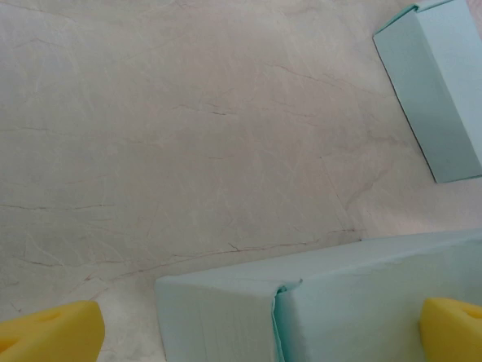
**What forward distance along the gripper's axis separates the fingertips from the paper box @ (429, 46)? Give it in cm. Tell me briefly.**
Roughly 21 centimetres.

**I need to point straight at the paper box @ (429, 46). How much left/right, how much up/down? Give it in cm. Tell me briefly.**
Move the gripper 14 centimetres right and 7 centimetres up.

